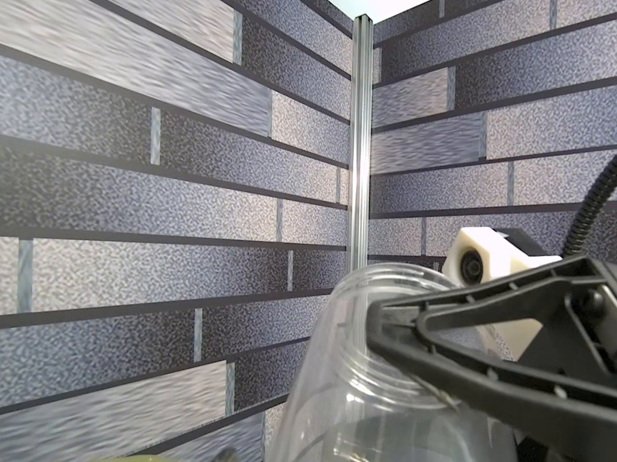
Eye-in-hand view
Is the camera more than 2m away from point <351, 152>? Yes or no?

No.

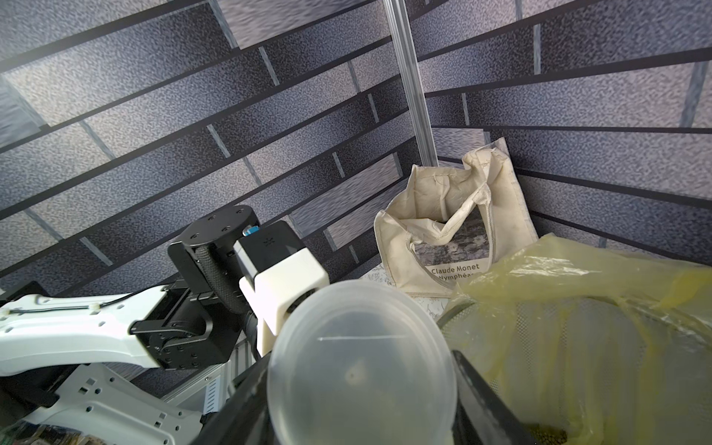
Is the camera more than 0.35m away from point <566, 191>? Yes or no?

Yes.

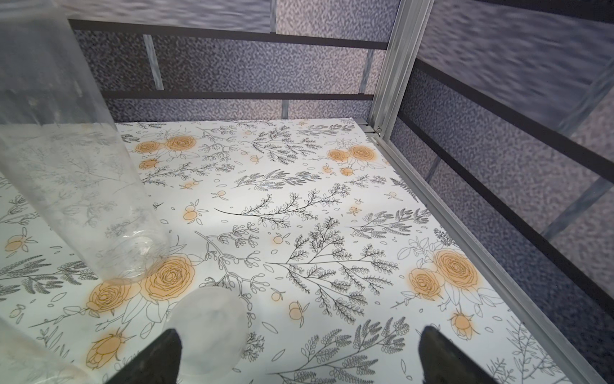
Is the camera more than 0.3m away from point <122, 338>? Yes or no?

No.

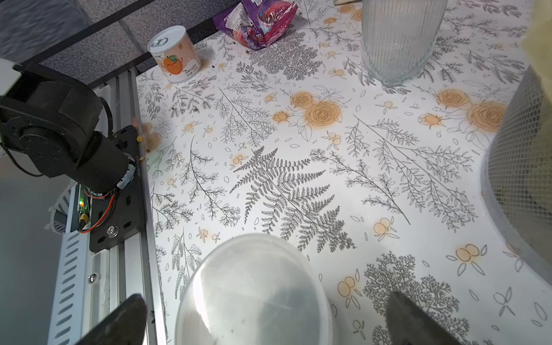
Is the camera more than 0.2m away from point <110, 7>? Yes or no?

Yes.

